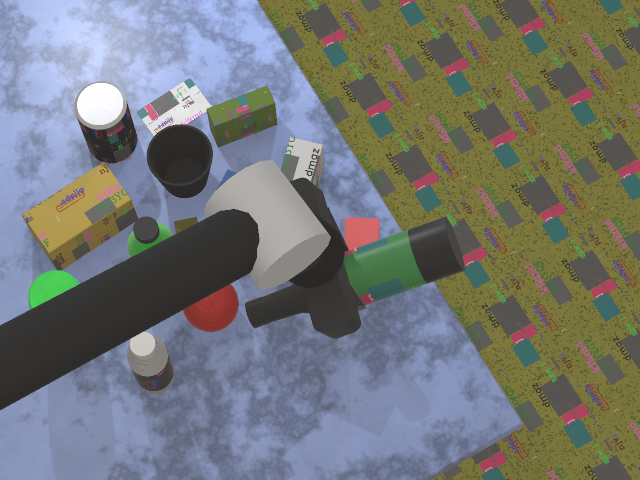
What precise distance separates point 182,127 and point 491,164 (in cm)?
118.9

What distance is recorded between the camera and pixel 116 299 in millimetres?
1379

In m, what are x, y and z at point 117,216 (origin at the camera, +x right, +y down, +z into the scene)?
(-0.256, -0.030, 2.126)

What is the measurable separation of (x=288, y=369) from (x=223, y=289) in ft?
0.433

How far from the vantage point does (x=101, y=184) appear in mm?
2115

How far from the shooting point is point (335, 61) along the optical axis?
3.295 metres

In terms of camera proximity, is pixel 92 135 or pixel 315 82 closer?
pixel 92 135

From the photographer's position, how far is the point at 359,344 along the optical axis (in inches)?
83.46

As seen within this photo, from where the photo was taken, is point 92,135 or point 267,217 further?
point 92,135

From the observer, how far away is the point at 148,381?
2.043 meters

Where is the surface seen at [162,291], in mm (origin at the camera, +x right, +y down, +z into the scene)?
(-131, 43, 1401)

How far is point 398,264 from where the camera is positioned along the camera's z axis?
1.722m

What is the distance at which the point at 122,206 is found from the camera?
2109 millimetres

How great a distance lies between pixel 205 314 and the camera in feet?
6.804

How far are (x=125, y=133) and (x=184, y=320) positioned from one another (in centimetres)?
25.0

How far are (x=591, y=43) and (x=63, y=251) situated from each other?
1520mm

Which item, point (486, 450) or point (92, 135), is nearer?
point (92, 135)
